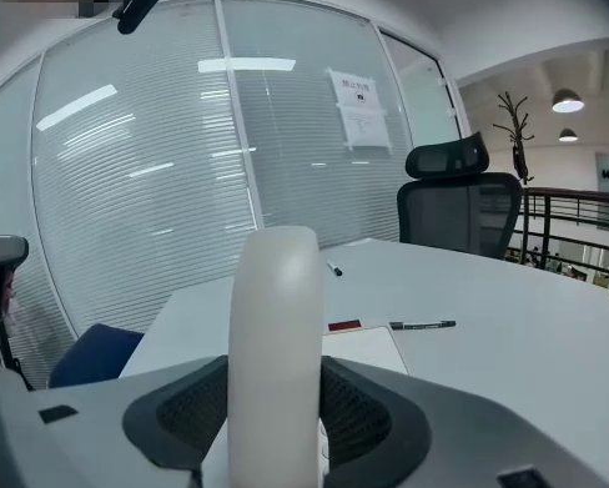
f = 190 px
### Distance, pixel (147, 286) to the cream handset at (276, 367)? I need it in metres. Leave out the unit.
0.859

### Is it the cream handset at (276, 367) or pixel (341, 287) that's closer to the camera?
cream handset at (276, 367)

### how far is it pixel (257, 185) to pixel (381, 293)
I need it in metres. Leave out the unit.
0.638

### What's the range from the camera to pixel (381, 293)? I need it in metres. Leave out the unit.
0.408

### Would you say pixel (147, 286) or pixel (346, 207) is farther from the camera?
pixel (346, 207)

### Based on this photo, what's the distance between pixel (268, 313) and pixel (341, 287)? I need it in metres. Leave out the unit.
0.416

